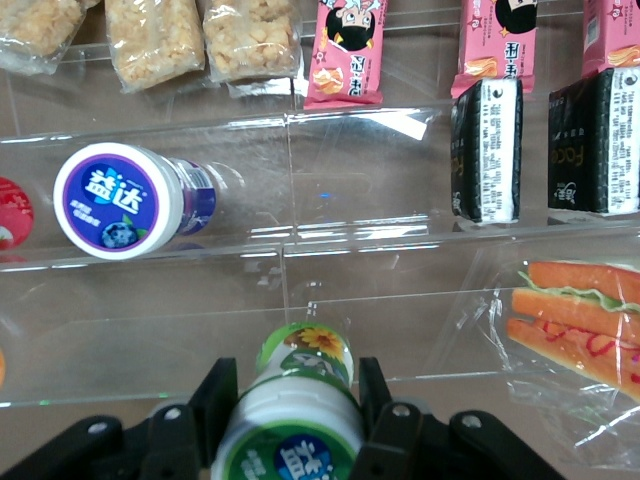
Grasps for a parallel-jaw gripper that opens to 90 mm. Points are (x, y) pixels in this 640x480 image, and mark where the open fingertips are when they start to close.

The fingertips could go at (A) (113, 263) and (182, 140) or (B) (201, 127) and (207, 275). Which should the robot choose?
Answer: A

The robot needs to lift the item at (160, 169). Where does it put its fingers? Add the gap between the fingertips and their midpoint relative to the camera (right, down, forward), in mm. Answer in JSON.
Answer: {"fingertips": [[139, 128], [148, 276]], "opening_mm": 79, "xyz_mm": [-97, -20, 206]}

